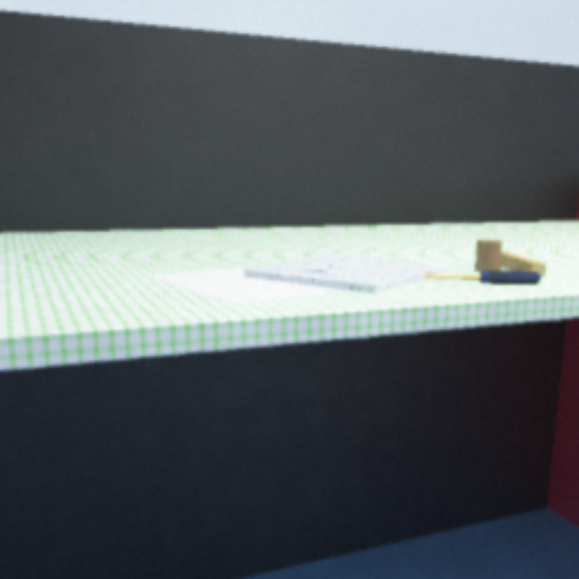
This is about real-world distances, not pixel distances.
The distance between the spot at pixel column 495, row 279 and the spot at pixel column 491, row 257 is 101 millimetres.
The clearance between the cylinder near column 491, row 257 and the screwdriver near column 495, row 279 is 82 millimetres.
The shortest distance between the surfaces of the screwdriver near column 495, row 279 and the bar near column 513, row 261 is 52 millimetres.
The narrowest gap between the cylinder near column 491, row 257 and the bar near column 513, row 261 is 22 millimetres.
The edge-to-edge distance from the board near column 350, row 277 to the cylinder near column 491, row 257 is 46 millimetres.
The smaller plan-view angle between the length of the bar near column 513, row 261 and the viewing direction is 5°.
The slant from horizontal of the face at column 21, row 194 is 90°.
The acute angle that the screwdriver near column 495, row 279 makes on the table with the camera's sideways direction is 4°.
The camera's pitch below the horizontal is 10°.
